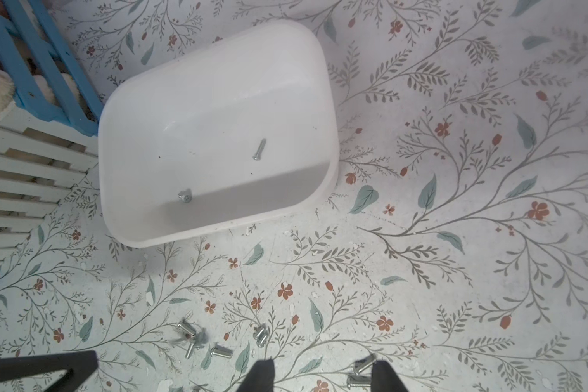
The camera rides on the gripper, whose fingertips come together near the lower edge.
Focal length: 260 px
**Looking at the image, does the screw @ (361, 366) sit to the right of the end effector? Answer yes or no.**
yes

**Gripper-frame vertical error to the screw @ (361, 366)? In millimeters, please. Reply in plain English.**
The gripper should go 137 mm down.

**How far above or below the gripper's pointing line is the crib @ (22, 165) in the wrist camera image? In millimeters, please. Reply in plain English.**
Jog 13 mm up.

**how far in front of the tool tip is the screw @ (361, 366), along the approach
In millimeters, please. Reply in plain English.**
Approx. 108 mm.

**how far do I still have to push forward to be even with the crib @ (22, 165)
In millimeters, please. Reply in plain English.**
About 233 mm, forward only.

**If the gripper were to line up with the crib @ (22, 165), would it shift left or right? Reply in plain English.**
Looks like left.

